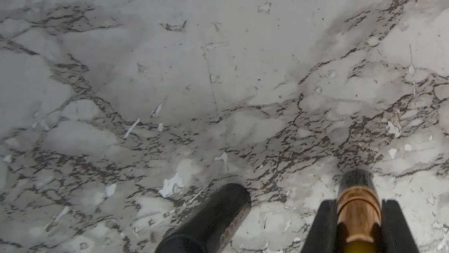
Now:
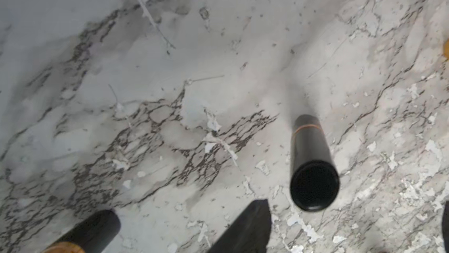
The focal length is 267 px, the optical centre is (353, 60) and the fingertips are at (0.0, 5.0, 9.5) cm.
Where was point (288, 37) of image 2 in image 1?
out of view
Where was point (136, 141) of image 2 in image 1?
[414, 111]
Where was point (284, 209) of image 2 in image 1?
out of view
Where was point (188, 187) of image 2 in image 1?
[446, 181]
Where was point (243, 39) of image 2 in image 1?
out of view
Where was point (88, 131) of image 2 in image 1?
[377, 84]
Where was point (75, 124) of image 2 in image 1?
[369, 73]
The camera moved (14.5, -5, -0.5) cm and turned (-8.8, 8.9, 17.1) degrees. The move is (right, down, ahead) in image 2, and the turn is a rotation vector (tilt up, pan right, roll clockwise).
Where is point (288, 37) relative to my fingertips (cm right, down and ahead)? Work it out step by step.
In image 1: out of view, so can't triangulate
Estimated depth ≈ 17.7 cm
Right of the camera = (x − centre x) × depth / focal length = (288 − 353) × 17.7 / 267 = -4.3 cm
Down from the camera = (y − centre y) × depth / focal length = (37 − 60) × 17.7 / 267 = -1.5 cm
From the fingertips = (right, down, depth) − fingertips = (-4.3, -1.5, 17.7) − (0.0, 5.0, 9.5) = (-4.3, -6.5, 8.2) cm
Between the fingers? no
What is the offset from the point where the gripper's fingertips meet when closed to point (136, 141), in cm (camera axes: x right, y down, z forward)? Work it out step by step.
In image 1: (414, 111)
Lens distortion: small
With the camera's turn undone = (414, 111) rotated by (8.8, -8.9, -17.1) degrees = (377, 56)
Parallax in x = 377 − 136 = 241 px
Pixels from centre = 377 − 353 = 24 px
Depth = (focal length × move right − pixels from centre × move ahead) / parallax = (267 × 14.5 − 24 × (-0.5)) / 241 = (3871.5 − (-12)) / 241 = 3883.5 / 241 = 16.1 cm
Right of the camera ≈ -13.2 cm
Down from the camera ≈ 4.6 cm
From the fingertips = (right, down, depth) − fingertips = (-13.2, 4.6, 16.1) − (0.0, 5.0, 9.5) = (-13.2, -0.4, 6.6) cm
Between the fingers? no
